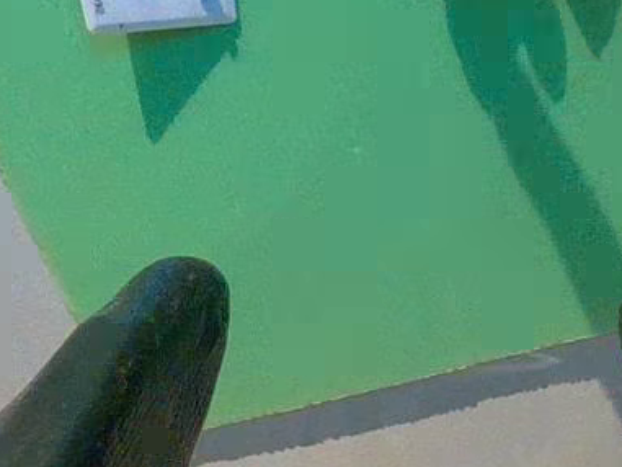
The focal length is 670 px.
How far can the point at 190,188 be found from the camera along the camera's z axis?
10.58 inches

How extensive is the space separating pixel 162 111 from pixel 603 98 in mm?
172

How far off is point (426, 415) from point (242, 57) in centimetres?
21.0

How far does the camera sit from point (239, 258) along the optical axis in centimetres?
28.4

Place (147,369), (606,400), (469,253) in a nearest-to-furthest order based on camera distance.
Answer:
(147,369) < (469,253) < (606,400)

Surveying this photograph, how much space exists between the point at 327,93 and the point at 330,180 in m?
0.035

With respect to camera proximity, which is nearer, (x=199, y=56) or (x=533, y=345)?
(x=199, y=56)

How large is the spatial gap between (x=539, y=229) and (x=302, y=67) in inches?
4.87

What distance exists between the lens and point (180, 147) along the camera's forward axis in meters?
0.261

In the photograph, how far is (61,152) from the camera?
261 millimetres

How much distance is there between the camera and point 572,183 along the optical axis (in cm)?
27.5

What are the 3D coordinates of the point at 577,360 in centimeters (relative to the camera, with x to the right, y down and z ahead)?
(13.9, 6.6, 33.7)

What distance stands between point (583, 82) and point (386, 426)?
0.202 m

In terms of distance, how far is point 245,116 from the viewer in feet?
0.840

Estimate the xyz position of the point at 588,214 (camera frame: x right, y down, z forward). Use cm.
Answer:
(12.1, -0.8, 28.3)

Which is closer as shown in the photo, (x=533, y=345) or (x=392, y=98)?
(x=392, y=98)

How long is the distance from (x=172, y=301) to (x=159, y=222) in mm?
194

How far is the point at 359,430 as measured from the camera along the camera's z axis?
0.353 m

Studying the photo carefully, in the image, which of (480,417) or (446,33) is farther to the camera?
(480,417)

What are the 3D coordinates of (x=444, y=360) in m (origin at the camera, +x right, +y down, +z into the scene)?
(0.064, 0.061, 0.317)

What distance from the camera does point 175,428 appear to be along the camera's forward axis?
0.269 ft

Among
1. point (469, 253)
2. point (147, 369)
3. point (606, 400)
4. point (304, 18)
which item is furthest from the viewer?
point (606, 400)

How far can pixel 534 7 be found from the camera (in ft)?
0.792
